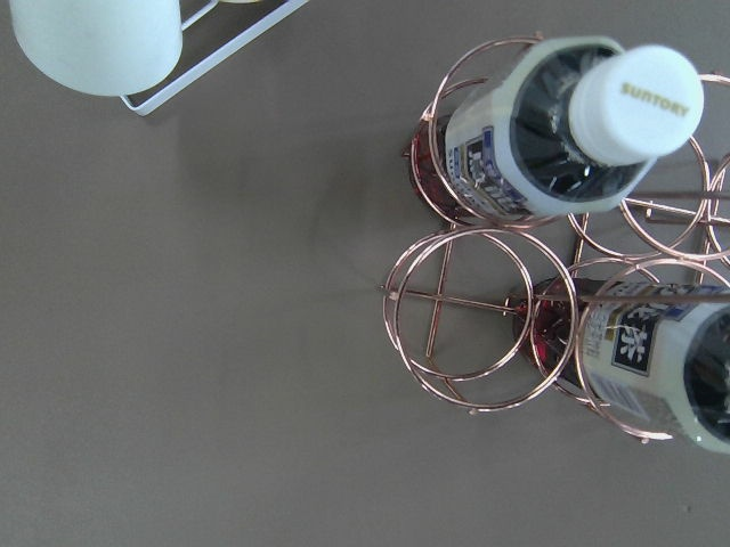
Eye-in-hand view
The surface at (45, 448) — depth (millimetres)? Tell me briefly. Somewhere near 347 mm.
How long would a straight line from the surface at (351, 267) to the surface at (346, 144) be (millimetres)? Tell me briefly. Looks like 80 mm.
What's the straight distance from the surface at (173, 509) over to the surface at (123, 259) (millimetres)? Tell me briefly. About 169 mm apart.
